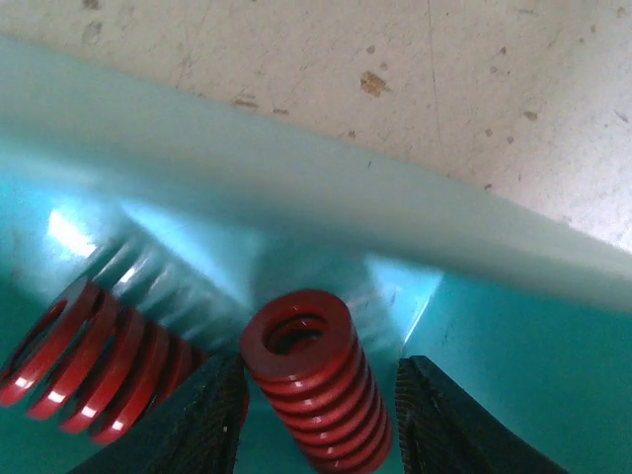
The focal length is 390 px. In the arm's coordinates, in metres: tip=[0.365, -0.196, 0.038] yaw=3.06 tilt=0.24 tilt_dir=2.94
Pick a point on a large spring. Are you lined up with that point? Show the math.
Large spring: pixel (303, 355)
Where the gripper would land: (325, 377)
Offset right in the image: about -0.006 m
Offset up in the image: about 0.010 m
Image right, in the arm's axes = (cos(yaw), sin(yaw)) = (cos(3.06), sin(3.06)) = (-0.997, 0.082)
Image up, in the arm's axes = (-sin(yaw), cos(yaw)) = (-0.082, -0.997)
Move = offset right * image right + offset up * image up = -0.006 * (-0.997, 0.082) + 0.010 * (-0.082, -0.997) = (0.005, -0.010) m
Goal = tip + move = (0.365, -0.196) + (0.005, -0.010) = (0.370, -0.206) m
Length of the move = sqrt(0.005^2 + (-0.010)^2) = 0.011 m
Lined up (within 0.02 m)? 0.011 < 0.02, so yes
